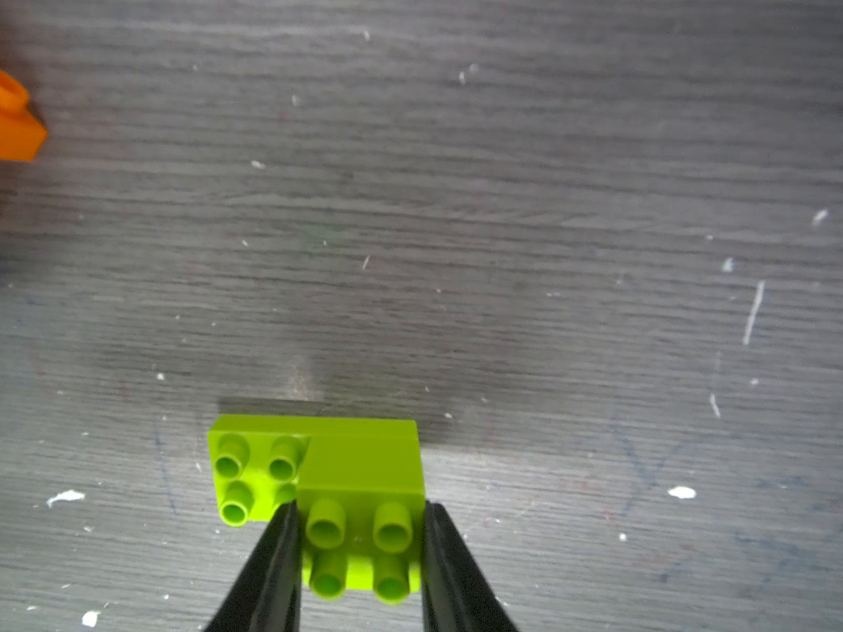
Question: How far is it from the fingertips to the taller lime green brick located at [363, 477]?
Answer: Roughly 0.017 metres.

